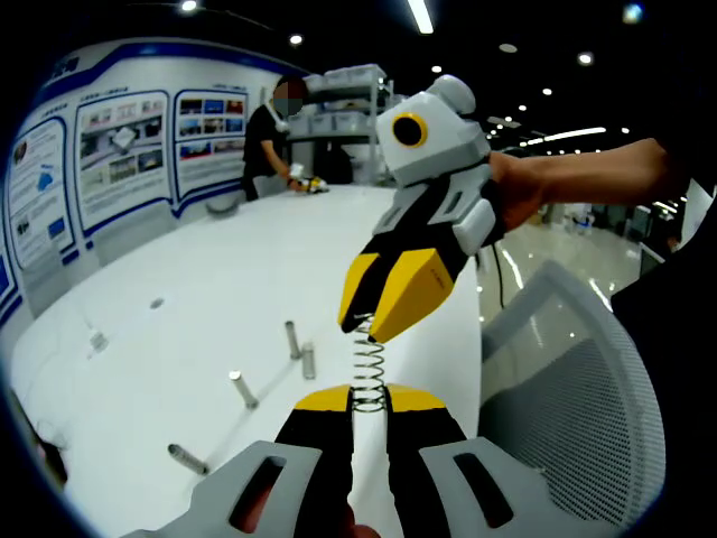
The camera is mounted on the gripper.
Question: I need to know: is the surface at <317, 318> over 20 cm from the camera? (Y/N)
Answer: Y.

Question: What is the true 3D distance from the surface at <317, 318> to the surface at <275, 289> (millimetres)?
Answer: approx 126 mm

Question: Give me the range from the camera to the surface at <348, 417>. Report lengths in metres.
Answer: I'd say 0.077 m.

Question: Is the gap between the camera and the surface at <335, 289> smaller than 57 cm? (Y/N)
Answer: Y.

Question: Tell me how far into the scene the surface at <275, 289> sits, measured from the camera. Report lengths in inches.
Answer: That's 17.2 in.

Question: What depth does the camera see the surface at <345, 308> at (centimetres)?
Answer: Roughly 12.2 cm.

